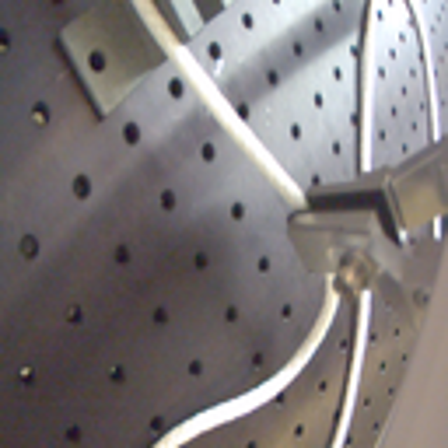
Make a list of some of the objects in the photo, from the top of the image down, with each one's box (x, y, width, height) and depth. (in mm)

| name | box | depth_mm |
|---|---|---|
| perforated metal panel | [0, 0, 427, 448] | 139 |
| white cable | [133, 0, 175, 210] | 120 |
| metal bracket | [60, 0, 171, 119] | 123 |
| white cable | [357, 0, 21, 172] | 211 |
| white cable | [332, 290, 39, 158] | 210 |

